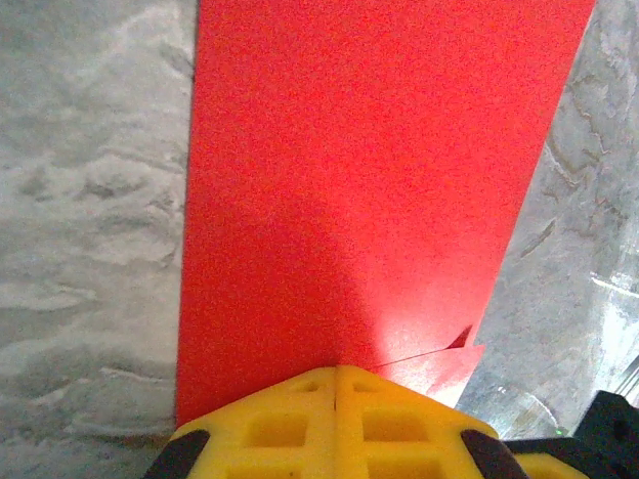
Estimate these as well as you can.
(1) What's the camera depth reading for the surface at (x=497, y=203) (mm)?
Solution: 112
(2) Depth estimate for the surface at (x=289, y=203), please. [mm]
Solution: 67
(3) The surface at (x=473, y=360) — depth (mm)?
Solution: 141
